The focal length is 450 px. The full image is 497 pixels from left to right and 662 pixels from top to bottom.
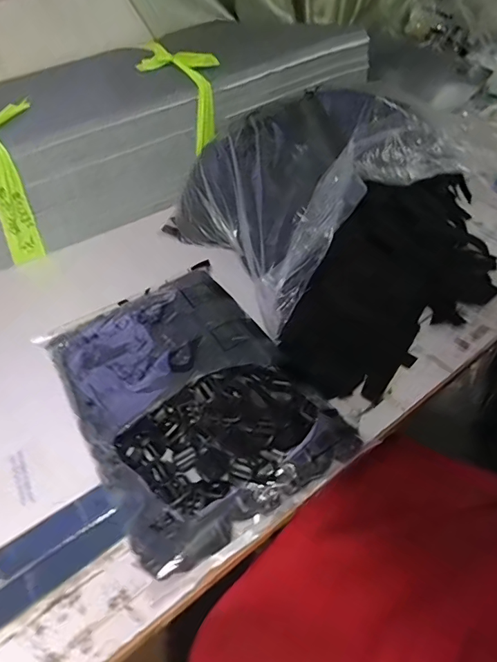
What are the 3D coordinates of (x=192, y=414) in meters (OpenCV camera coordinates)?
(-0.072, 0.107, 0.586)

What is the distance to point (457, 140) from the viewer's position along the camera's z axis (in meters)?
0.668

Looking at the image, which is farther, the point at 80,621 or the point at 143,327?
the point at 143,327

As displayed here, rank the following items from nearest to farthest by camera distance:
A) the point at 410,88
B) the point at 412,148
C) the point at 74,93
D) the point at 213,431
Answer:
1. the point at 213,431
2. the point at 412,148
3. the point at 74,93
4. the point at 410,88

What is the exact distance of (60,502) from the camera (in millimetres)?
539

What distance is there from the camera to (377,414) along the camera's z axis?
0.576 meters

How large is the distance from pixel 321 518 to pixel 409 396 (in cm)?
20.8

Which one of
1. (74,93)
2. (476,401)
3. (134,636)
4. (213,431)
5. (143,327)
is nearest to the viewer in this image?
(134,636)

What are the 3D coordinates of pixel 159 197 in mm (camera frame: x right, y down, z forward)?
(-186, -280, 940)

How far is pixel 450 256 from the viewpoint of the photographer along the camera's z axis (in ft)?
2.339

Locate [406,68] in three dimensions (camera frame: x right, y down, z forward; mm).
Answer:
(377, -624, 1048)

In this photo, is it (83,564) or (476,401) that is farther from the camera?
(476,401)

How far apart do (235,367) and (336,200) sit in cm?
27.6

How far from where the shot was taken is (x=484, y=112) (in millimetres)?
1005

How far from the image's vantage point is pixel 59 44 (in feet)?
2.780

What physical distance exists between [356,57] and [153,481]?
2.903 feet

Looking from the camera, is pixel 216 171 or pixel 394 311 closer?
pixel 394 311

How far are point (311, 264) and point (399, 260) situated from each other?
0.165 metres

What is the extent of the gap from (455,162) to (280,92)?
1.152 feet

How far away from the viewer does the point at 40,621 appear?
0.467m

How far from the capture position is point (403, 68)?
104.8 cm

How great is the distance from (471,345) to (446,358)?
0.138ft

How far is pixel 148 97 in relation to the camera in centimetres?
81.0
